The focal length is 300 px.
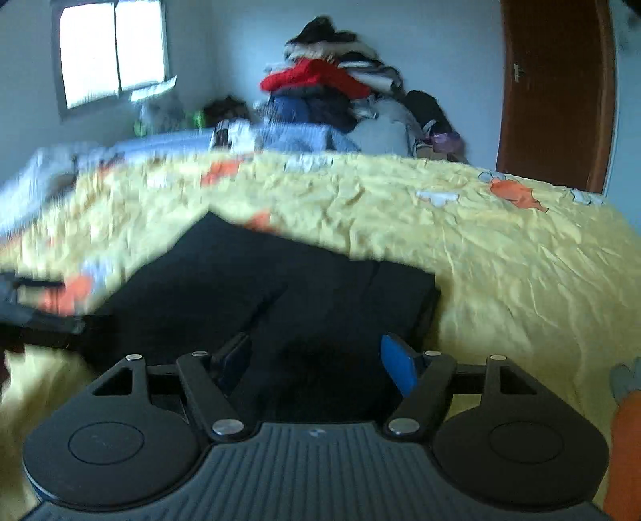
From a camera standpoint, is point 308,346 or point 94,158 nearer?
point 308,346

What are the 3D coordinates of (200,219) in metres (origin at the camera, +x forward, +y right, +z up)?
(0.333, -0.142, 0.060)

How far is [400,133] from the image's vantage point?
1.657m

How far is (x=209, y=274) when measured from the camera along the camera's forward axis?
253 millimetres

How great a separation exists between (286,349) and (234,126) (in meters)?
0.920

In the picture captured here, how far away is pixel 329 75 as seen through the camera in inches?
59.30

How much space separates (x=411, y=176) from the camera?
479 millimetres

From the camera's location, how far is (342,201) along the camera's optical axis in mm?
409

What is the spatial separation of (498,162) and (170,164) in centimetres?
220.5

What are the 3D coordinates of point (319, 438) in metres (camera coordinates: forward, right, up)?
(0.053, 0.000, -0.034)

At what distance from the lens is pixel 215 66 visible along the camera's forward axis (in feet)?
7.797

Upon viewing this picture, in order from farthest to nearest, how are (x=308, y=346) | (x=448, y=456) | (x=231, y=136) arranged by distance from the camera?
(x=231, y=136) > (x=308, y=346) > (x=448, y=456)

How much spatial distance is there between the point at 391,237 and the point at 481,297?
124 mm

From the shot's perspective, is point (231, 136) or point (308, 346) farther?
point (231, 136)

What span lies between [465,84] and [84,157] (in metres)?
2.425

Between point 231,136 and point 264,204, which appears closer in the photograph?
point 264,204

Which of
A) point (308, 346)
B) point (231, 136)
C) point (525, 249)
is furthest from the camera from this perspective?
point (231, 136)

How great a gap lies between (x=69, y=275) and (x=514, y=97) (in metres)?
2.483

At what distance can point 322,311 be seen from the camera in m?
0.201

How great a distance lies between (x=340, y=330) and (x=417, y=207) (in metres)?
0.256

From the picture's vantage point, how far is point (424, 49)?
1.671m

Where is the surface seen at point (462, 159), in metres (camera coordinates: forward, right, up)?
(1.927, 1.057, 0.815)

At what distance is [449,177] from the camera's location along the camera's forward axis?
0.468 m
